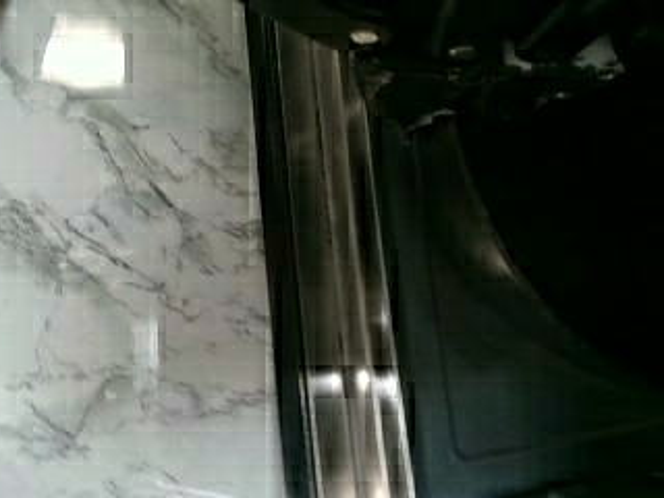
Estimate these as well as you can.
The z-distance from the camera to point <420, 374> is 8.9 inches.
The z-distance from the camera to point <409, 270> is 9.0 inches.
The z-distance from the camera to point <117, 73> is 9.2 inches.
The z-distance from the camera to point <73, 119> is 8.9 inches.
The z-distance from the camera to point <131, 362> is 8.6 inches.
